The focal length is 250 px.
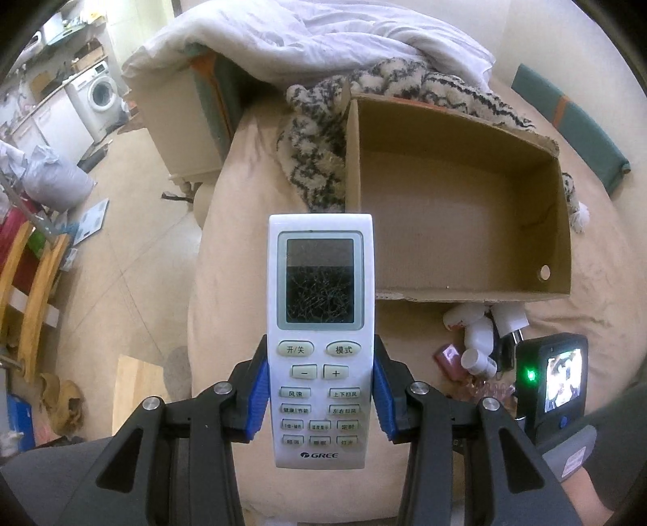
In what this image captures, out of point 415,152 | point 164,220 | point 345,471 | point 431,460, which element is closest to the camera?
point 431,460

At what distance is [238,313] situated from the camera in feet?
0.87

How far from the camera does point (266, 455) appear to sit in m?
0.21

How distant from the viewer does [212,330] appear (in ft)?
0.83

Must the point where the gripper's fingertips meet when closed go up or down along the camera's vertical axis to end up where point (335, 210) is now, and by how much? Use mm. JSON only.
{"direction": "up", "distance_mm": 120}

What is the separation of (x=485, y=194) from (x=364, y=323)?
13.74 inches

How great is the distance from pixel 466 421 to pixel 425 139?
0.32 metres

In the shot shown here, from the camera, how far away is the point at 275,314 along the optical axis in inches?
3.82

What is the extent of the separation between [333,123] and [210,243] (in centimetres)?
24.8

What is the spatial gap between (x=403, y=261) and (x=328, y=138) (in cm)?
20.3

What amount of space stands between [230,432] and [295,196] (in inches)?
12.69

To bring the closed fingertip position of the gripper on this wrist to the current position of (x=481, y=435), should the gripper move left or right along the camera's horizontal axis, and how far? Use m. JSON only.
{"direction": "right", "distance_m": 0.049}

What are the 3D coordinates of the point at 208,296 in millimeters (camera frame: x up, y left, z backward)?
(-24, 134, -270)

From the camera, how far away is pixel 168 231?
0.93 m

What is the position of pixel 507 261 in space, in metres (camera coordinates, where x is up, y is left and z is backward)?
(0.023, -0.280, -0.296)

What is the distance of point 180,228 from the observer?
3.066 ft

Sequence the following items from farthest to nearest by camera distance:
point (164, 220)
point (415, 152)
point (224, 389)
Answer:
1. point (164, 220)
2. point (415, 152)
3. point (224, 389)

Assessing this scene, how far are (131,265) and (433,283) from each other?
1.16 m

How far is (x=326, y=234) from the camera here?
0.319ft

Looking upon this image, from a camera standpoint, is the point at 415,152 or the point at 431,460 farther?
the point at 415,152

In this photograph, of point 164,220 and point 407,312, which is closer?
point 407,312

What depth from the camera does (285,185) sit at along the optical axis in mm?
349

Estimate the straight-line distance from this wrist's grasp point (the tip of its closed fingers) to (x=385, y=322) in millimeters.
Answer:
174

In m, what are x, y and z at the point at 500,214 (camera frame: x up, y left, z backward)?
(0.097, -0.278, -0.304)

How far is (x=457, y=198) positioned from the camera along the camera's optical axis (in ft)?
1.01

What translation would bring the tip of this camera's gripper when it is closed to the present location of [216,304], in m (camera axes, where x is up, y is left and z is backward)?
(0.003, 0.121, -0.137)
